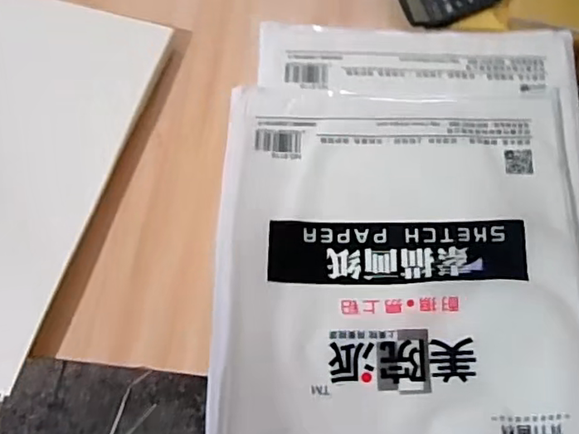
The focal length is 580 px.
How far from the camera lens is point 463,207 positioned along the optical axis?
0.65 metres

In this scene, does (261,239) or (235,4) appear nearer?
(261,239)

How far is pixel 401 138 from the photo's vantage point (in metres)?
0.69

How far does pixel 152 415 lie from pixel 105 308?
846 mm

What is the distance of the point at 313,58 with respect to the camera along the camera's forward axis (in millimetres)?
750

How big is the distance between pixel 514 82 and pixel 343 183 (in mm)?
258

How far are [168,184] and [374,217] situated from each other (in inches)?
11.76

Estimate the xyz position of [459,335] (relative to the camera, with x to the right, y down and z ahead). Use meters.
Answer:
(0.182, 0.126, 0.590)

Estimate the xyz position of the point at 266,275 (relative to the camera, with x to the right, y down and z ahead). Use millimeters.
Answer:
(-20, 64, 628)

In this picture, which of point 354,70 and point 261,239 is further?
point 354,70

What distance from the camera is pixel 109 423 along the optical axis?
149.8cm

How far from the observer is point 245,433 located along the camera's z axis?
0.55 meters

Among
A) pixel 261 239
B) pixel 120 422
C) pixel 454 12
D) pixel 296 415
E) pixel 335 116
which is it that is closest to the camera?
pixel 296 415

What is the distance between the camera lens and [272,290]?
621 millimetres

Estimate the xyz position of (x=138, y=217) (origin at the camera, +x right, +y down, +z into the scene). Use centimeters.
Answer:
(-18.9, 0.4, 79.2)

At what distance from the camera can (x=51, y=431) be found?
1.51m

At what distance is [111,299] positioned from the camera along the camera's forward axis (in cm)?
75.9

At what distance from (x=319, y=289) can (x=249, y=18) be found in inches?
18.31

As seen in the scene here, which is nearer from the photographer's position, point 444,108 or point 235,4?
point 444,108

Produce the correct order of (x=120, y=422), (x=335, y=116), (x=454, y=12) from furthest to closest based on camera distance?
(x=120, y=422), (x=454, y=12), (x=335, y=116)

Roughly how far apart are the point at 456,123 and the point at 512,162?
0.08 metres

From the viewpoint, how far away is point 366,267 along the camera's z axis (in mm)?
636

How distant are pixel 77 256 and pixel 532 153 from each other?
57.4cm
